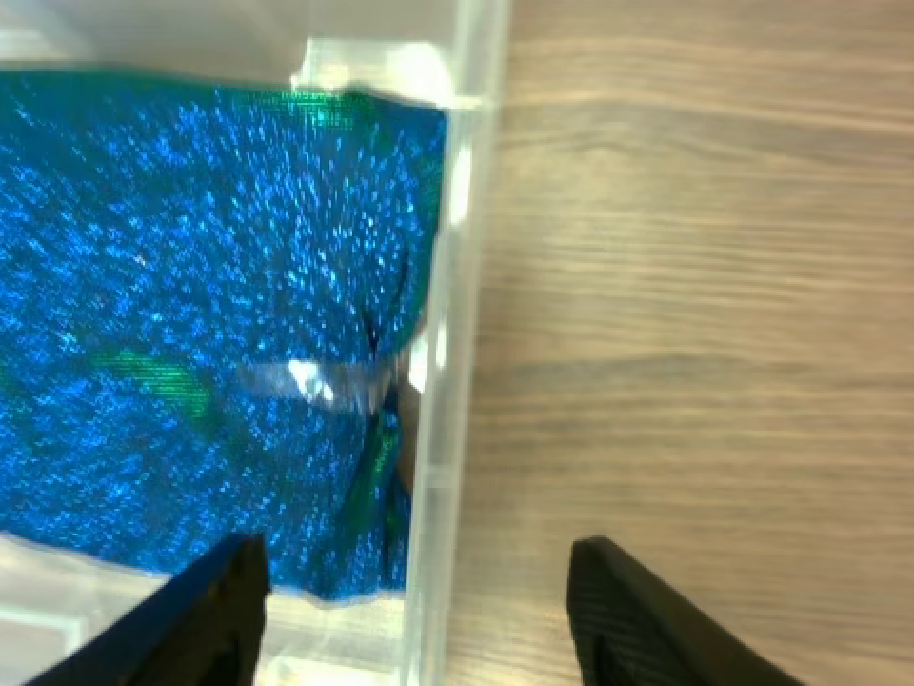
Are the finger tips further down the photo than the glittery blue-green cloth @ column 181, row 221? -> Yes.
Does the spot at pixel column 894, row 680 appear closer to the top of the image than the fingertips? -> No.
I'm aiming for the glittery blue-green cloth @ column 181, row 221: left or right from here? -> That's left.
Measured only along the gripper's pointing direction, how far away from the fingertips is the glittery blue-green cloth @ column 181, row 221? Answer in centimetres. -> The glittery blue-green cloth @ column 181, row 221: 15.0 cm.
